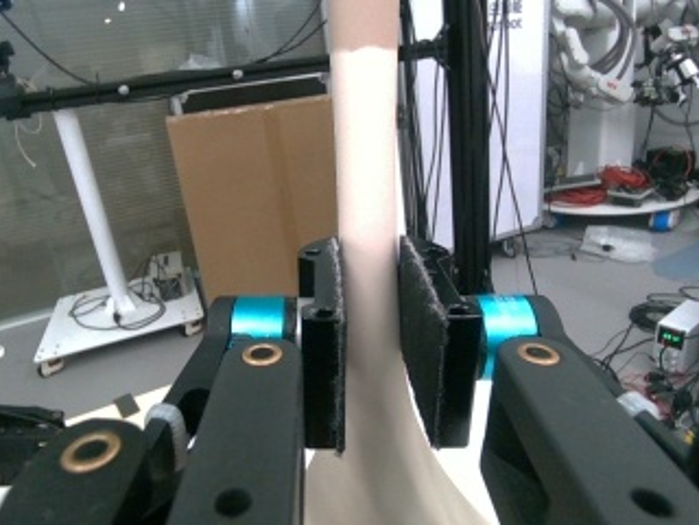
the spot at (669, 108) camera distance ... 286 cm
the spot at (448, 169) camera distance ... 147 cm
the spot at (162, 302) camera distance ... 214 cm
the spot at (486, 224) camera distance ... 136 cm
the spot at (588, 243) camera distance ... 247 cm
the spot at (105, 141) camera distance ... 225 cm
